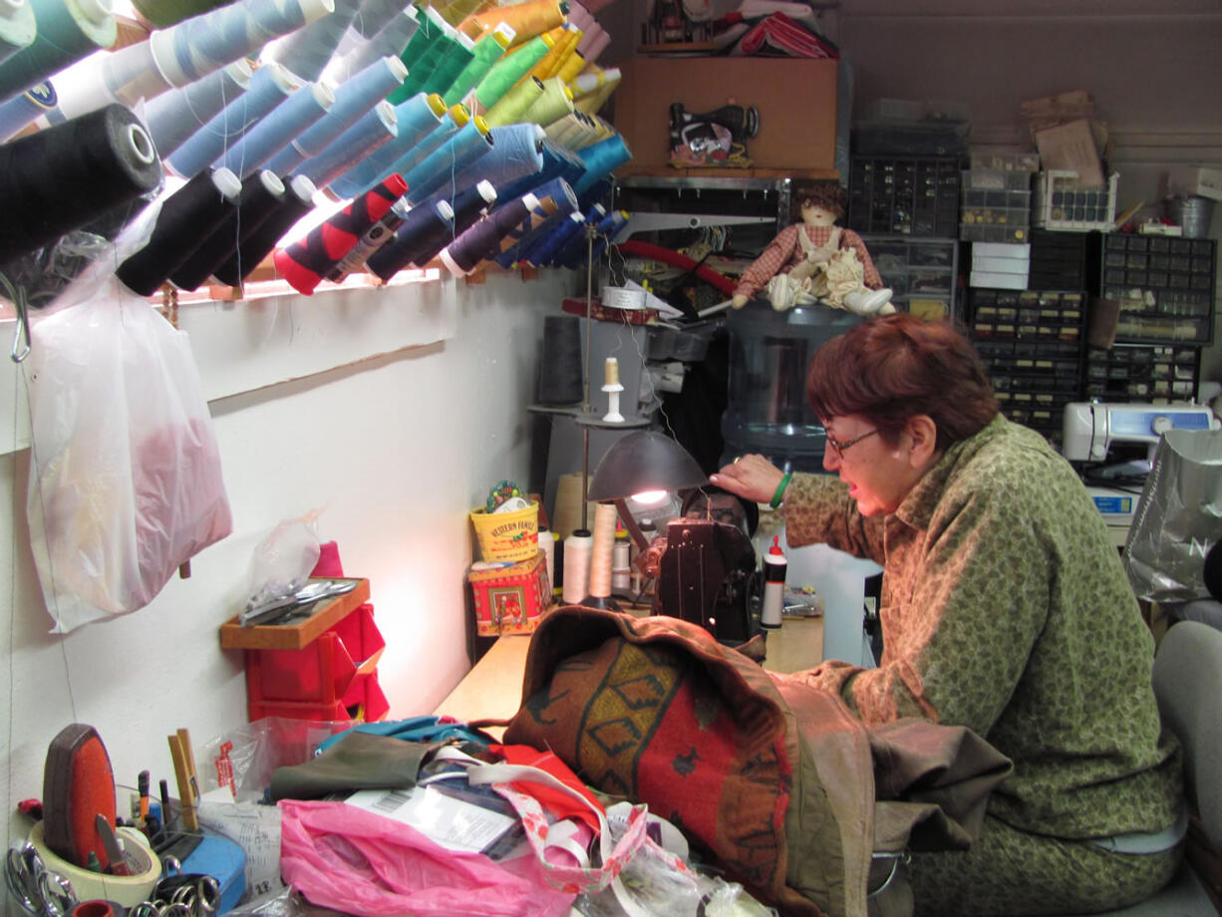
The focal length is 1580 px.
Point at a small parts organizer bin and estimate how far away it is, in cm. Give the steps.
Pixel: (314, 663)
Edge pixels: (246, 673), (382, 653)
Size in pixels = √((382 - 246)² + (673 - 653)²) = 137 px
Physical size ≈ 13.9 cm
Distance = focal length · physical size / size in pixels = 1580 · 13.9 / 137 = 160.3 cm
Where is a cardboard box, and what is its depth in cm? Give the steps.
Pixel: (741, 85)
Edge pixels: (614, 97), (833, 114)
Size in pixels = √((833 - 614)² + (114 - 97)²) = 220 px
Physical size ≈ 43.7 cm
Distance = focal length · physical size / size in pixels = 1580 · 43.7 / 220 = 313.8 cm
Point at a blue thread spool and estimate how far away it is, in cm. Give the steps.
Pixel: (340, 114)
Edge pixels: (274, 171), (400, 61)
Size in pixels = √((400 - 274)² + (171 - 61)²) = 167 px
Physical size ≈ 14.6 cm
Distance = focal length · physical size / size in pixels = 1580 · 14.6 / 167 = 138.1 cm
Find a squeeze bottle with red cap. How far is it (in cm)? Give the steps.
Pixel: (773, 584)
Edge pixels: (769, 626), (776, 535)
Size in pixels = √((776 - 769)² + (626 - 535)²) = 91 px
Physical size ≈ 13.1 cm
Distance = focal length · physical size / size in pixels = 1580 · 13.1 / 91 = 227.5 cm
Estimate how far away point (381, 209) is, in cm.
152.9
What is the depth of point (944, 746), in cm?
141.4
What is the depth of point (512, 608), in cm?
225.2
